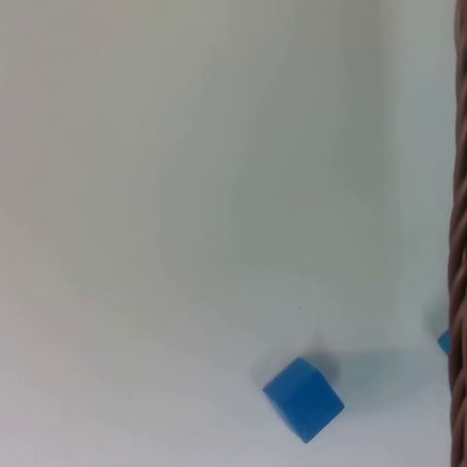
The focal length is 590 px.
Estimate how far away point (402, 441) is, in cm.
38.2
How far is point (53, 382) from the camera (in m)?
0.30
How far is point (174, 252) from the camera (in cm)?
31.9
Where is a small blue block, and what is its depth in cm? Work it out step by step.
Pixel: (299, 391)
Edge pixels: (281, 372), (327, 424)
Apparent size = sqrt((327 - 281)^2 + (424 - 372)^2) = 69 px
True size: about 3.8 cm
Distance = focal length * true size / apparent size = 590 * 3.8 / 69 = 32.5 cm
